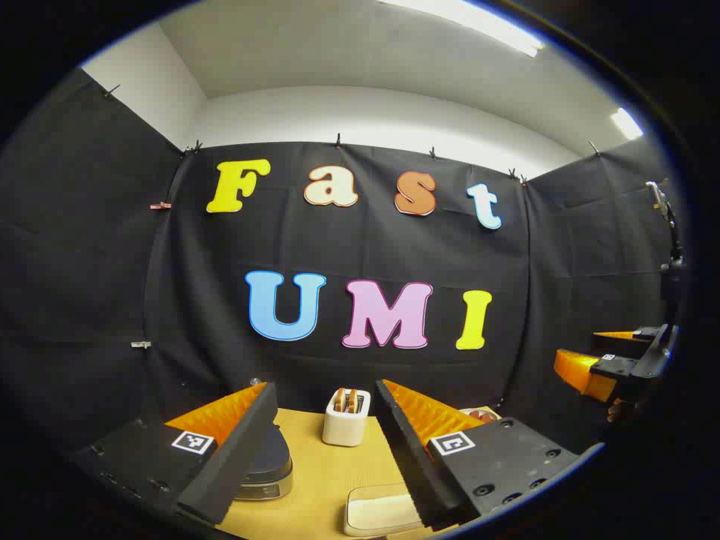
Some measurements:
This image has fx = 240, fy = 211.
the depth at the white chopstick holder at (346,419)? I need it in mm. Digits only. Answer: 571
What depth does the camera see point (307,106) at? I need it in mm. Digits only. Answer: 1153
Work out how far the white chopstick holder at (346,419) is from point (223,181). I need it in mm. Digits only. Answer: 1276
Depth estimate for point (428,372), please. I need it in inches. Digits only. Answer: 36.2
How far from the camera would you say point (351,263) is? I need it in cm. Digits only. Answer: 98.9
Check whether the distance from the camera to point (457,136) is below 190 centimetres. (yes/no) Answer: Yes
